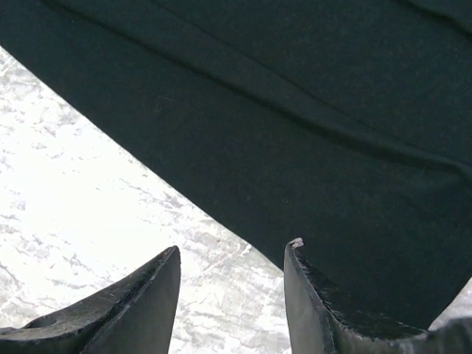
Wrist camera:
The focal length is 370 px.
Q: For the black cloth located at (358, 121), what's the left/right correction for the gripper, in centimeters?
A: 8.2 centimeters to the right.
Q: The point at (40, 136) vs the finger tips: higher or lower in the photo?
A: Higher.
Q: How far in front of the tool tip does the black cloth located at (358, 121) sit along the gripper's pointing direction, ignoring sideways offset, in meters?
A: 0.125 meters.
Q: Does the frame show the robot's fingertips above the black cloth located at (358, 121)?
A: No.
